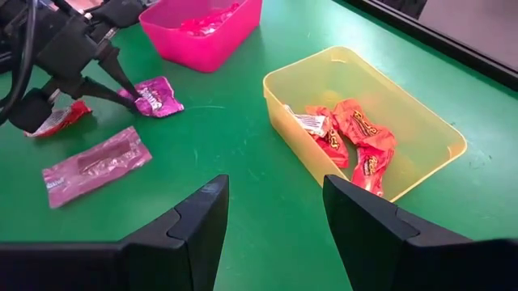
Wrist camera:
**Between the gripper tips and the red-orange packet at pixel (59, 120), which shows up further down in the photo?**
The gripper tips are further down in the photo.

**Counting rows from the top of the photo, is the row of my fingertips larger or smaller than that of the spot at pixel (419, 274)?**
The row number is smaller for the fingertips.

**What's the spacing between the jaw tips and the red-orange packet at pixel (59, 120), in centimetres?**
My estimate: 35.3 cm.

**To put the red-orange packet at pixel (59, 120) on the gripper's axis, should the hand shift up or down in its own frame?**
The gripper should go down.

